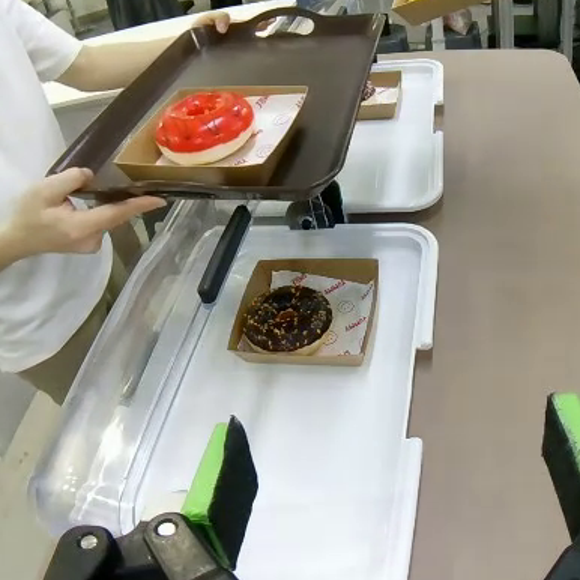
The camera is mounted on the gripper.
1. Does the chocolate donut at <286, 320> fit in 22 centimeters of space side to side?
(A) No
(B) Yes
(B) Yes
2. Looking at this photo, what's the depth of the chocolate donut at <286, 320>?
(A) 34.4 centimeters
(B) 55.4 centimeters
(B) 55.4 centimeters
